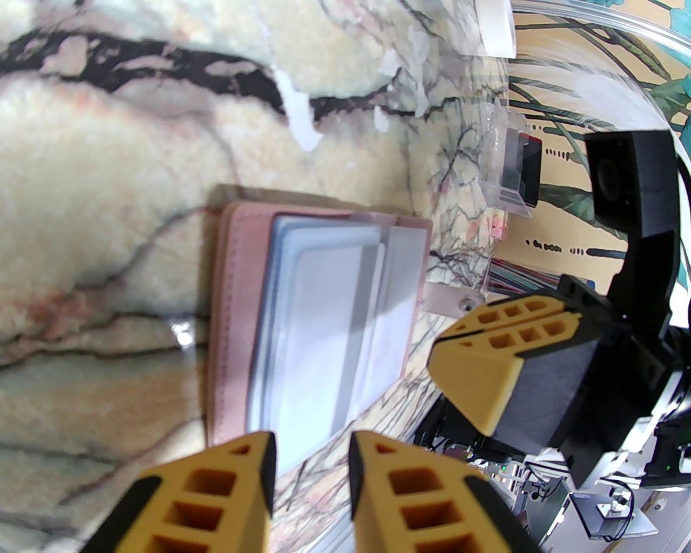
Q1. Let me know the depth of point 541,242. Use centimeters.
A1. 61.2

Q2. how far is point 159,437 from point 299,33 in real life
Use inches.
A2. 5.0

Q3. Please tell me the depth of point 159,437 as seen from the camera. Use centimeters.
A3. 8.4

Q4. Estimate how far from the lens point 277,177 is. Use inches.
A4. 4.1

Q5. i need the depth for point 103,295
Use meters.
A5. 0.066

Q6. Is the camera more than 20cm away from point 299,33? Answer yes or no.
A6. No.

